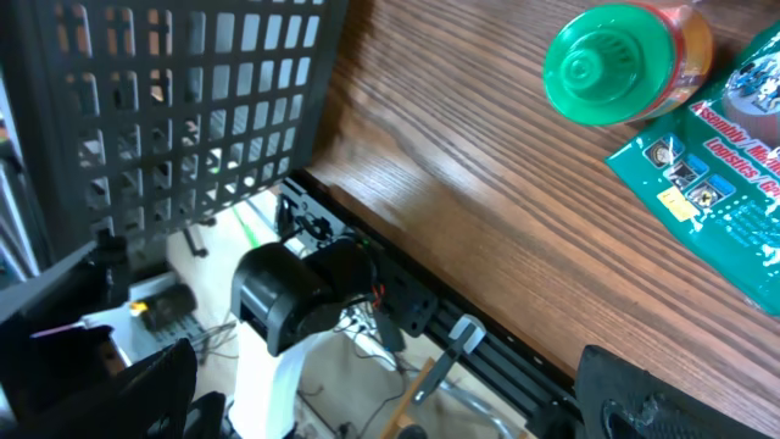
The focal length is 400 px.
- Trimming the picture strip by strip from its bottom, does the green lid survive longer than the mint-green packet at 697,165?
A) no
B) yes
- B
- Which way should the green lid slide to reach the farther side edge of the photo, left or right?
A) left
B) right
- A
- To make 'the mint-green packet at 697,165 is ___ the camera than the green lid' true, which would you put in the blank, farther from or closer to?
A) closer to
B) farther from
- B
- Towing the mint-green packet at 697,165 and the green lid away from the lens together, is the green lid the trailing one?
A) no
B) yes
- B
- Discarding the one that sits lower in the picture, which of the green lid or the mint-green packet at 697,165 is kept?
A) the mint-green packet
B) the green lid
- B
